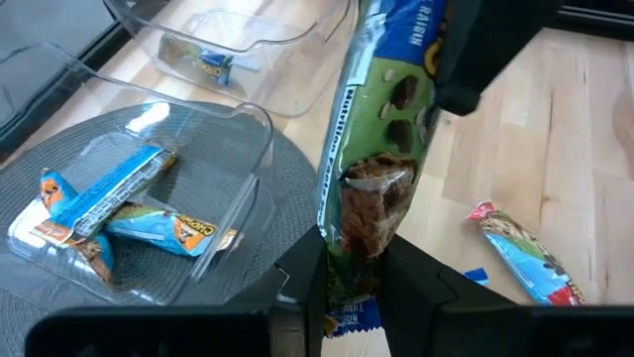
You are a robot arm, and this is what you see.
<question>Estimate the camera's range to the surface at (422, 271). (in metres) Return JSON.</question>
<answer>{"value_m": 0.071}</answer>
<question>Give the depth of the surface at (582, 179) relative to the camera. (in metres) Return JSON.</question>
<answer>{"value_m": 0.315}</answer>
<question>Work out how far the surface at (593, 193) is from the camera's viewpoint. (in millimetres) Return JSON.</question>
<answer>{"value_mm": 306}</answer>
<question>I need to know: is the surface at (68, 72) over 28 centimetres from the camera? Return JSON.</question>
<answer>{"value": true}</answer>
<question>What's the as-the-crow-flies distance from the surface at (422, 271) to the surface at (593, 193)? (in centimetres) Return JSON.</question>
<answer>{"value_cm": 33.8}</answer>
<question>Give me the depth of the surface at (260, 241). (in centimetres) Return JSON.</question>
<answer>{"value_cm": 29.1}</answer>
